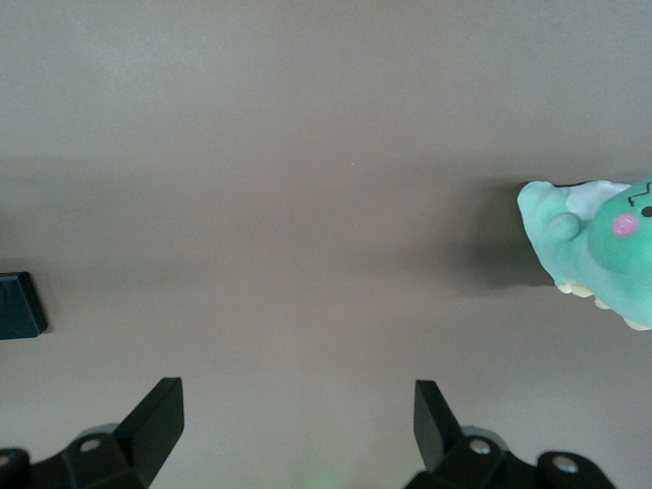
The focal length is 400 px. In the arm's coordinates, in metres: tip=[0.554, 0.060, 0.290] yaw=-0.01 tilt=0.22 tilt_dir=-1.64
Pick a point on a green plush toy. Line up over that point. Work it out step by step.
Green plush toy: pixel (596, 251)
Where the gripper would land: (319, 213)
Error right in the picture ≈ 0.231 m
Error up in the picture ≈ -0.002 m
Picture right, in the arm's axes = (cos(yaw), sin(yaw)) = (cos(-0.01), sin(-0.01)) = (1.000, -0.010)
Picture up, in the arm's axes = (-sin(yaw), cos(yaw)) = (0.010, 1.000)
Move = error right * picture right + error up * picture up = 0.231 * (1.000, -0.010) + (-0.002) * (0.010, 1.000) = (0.231, -0.004) m
Target = tip + move = (0.554, 0.060) + (0.231, -0.004) = (0.785, 0.056) m
Length of the move = sqrt(0.231^2 + (-0.004)^2) = 0.231 m
Lined up already (within 0.02 m)? 0.231 >= 0.02, so no
